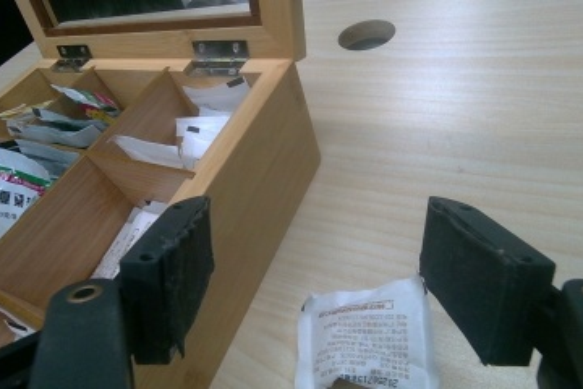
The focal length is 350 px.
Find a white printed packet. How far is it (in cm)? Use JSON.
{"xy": [366, 333], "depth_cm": 14.0}
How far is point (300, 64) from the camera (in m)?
0.311
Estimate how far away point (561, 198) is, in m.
0.175
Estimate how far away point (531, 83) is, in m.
0.227
